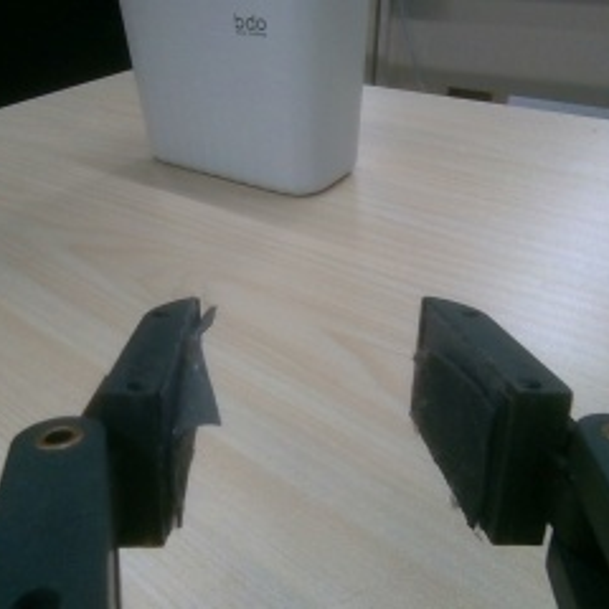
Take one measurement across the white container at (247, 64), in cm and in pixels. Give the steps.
Physical span ≈ 14.0 cm
Edge pixels: (143, 97), (359, 97)
Span in pixels = 359 - 143 = 216 px
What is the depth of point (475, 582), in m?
0.14
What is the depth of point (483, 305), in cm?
23.9
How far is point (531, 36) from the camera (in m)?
1.41
